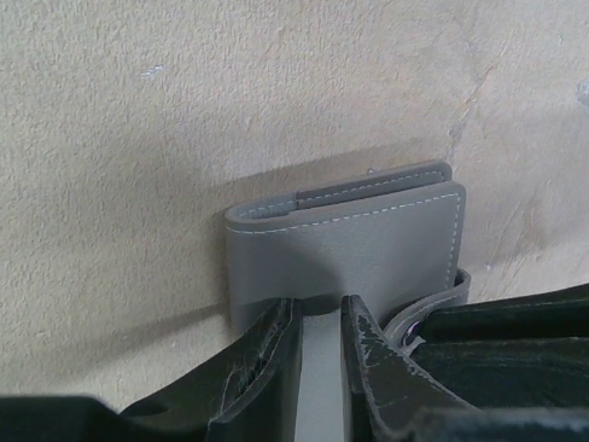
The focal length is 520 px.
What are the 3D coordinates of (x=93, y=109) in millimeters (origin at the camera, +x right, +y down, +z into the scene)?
(-45, -25, 121)

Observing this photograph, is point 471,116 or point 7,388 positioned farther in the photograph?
point 471,116

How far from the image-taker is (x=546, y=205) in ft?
0.698

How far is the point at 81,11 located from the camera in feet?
0.372

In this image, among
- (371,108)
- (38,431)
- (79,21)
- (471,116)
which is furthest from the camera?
(471,116)

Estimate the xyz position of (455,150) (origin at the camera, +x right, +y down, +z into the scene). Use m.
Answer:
(0.056, -0.025, 0.177)

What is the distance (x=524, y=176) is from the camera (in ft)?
0.653

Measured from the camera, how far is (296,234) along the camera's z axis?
0.463 feet

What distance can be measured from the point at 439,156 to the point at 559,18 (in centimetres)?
6.9

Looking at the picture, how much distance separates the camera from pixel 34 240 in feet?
0.411

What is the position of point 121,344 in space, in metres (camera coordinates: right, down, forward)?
(-0.046, 0.033, 0.144)

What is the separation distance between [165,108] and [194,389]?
72 mm

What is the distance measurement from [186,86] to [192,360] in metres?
0.079

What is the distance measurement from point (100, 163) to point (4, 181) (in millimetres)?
20

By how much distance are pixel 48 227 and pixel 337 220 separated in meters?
0.071

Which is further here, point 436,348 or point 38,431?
point 436,348

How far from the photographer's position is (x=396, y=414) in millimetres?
68

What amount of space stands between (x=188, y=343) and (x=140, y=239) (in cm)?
3.6

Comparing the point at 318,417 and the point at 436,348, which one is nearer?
the point at 436,348

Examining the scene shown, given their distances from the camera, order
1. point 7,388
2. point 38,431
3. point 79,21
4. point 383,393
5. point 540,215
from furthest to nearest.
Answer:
point 540,215 → point 7,388 → point 79,21 → point 383,393 → point 38,431

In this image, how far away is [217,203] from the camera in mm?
143

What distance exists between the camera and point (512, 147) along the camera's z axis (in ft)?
0.624

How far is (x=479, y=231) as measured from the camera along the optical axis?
19.7 centimetres
